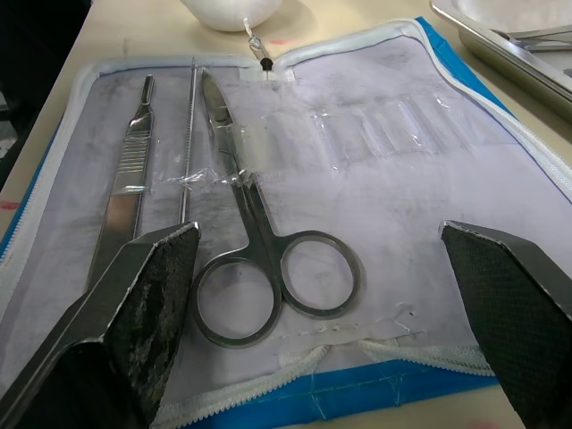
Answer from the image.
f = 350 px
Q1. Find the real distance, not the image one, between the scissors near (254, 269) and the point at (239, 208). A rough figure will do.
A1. 22 millimetres

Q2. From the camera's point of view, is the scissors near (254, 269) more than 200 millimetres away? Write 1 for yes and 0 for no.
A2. 0

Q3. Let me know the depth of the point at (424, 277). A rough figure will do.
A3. 98 millimetres

